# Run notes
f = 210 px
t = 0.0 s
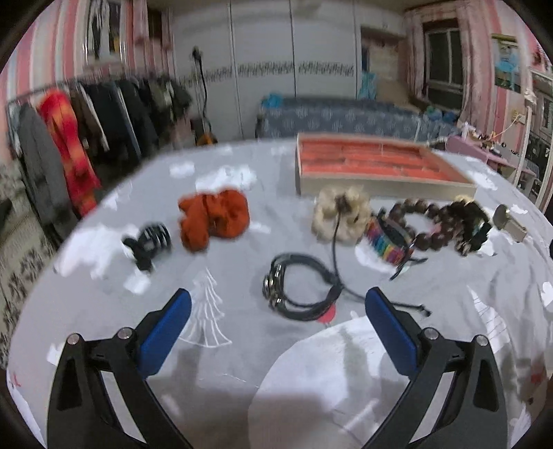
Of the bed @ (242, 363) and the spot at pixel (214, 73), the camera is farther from the spot at pixel (214, 73).
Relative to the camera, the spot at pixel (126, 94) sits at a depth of 1128 mm.
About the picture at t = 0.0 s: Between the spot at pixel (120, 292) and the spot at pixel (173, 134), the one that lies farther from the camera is the spot at pixel (173, 134).
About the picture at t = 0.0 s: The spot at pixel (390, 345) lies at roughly 72 mm from the camera.
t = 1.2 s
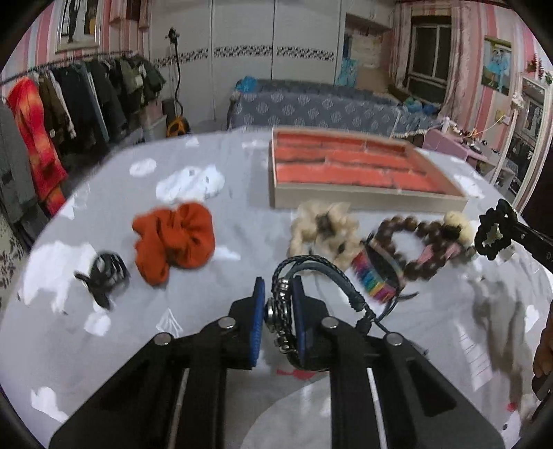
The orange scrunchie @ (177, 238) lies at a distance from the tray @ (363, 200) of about 218 mm.
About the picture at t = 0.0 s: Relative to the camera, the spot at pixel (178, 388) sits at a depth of 108 mm.
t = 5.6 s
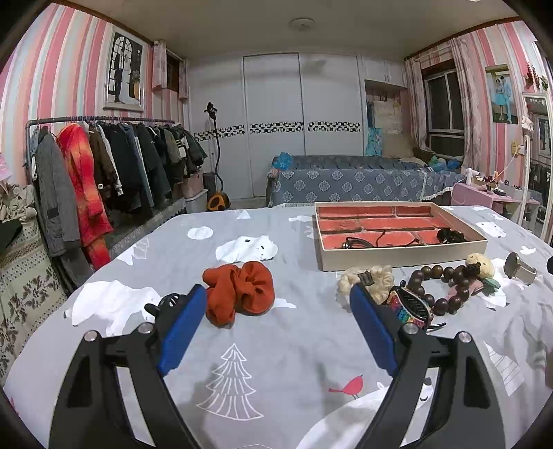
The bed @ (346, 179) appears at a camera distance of 1512 mm.
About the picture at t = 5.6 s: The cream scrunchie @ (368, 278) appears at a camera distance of 242 mm.
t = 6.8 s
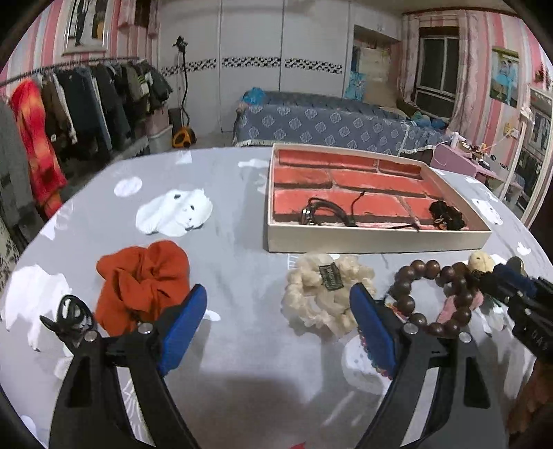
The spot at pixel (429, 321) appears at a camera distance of 143 mm.
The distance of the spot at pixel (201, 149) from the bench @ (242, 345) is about 412 mm.
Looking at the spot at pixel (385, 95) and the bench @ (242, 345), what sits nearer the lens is the bench @ (242, 345).
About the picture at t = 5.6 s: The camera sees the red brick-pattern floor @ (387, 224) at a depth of 433 mm.
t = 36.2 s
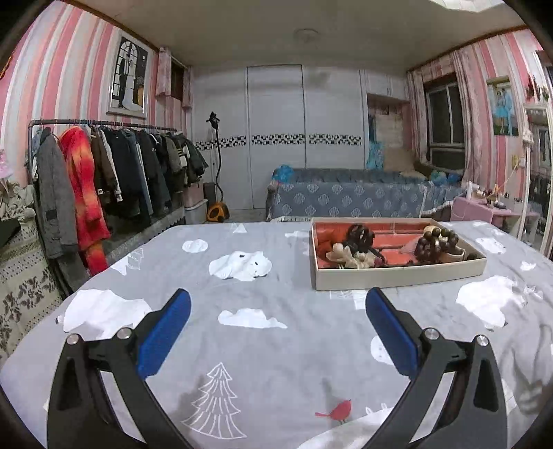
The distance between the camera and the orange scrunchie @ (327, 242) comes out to 380 mm.
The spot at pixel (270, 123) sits 3238 mm from the camera.
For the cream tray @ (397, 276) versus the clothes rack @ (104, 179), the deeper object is the clothes rack.
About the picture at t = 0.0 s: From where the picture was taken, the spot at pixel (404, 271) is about 182 mm away.
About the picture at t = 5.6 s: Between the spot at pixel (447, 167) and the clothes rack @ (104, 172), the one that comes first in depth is the clothes rack @ (104, 172).
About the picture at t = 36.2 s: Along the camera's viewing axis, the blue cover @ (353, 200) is 1534 mm out.
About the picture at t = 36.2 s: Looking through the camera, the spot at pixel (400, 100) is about 2911 mm away.
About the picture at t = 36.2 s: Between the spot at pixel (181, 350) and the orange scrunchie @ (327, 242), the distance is 295 mm.
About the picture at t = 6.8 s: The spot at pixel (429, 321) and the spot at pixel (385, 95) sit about 3895 mm from each other.
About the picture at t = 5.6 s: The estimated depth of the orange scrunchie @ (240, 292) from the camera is 209 mm.
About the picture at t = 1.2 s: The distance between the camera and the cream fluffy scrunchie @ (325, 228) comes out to 214 mm.
